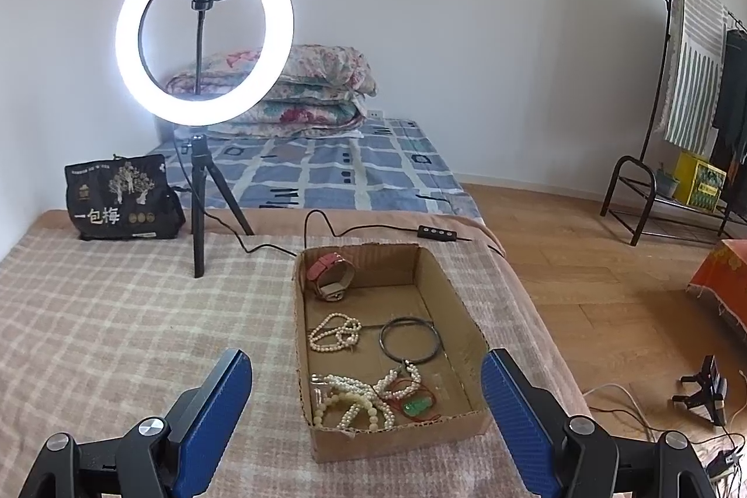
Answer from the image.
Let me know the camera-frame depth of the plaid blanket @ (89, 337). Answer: It's 35.2 centimetres away.
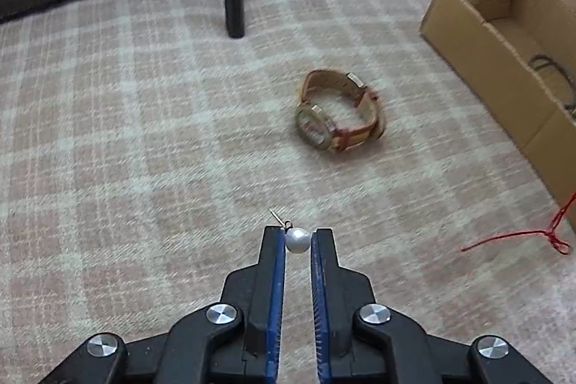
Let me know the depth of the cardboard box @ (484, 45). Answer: It's 27.0 centimetres away.
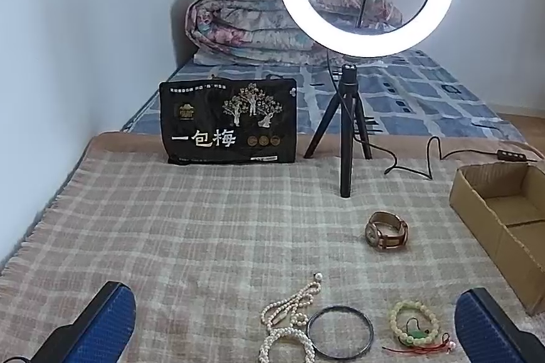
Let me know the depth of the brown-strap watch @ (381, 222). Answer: It's 53.7 centimetres away.
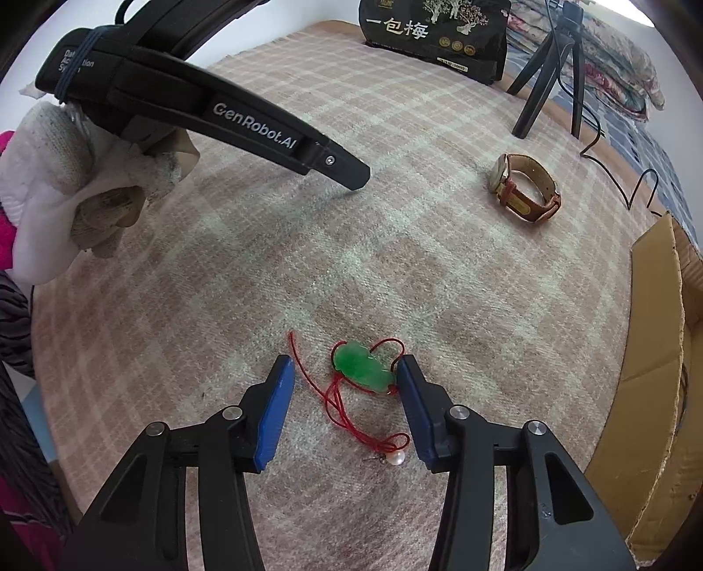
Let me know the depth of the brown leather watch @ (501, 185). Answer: It's 15.1 centimetres away.
